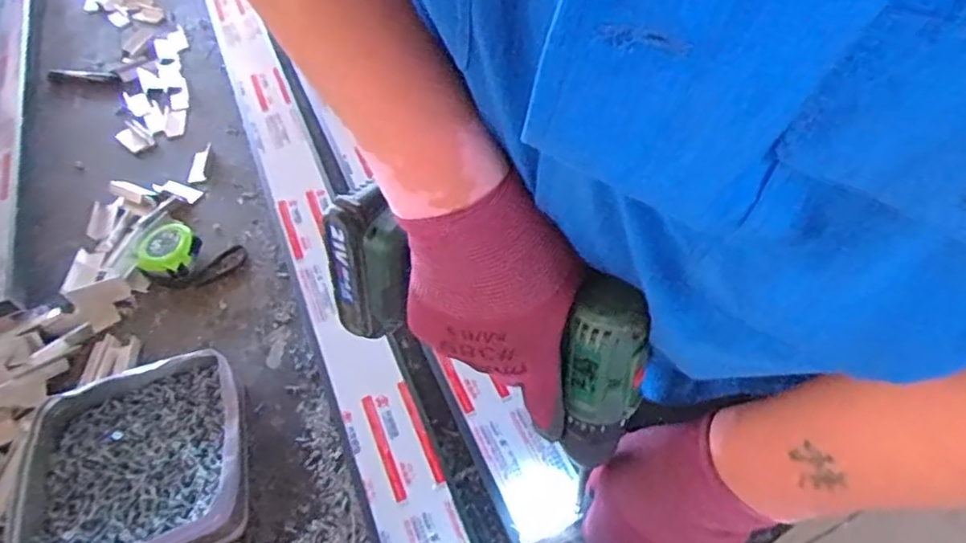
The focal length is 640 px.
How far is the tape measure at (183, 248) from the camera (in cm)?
76.7
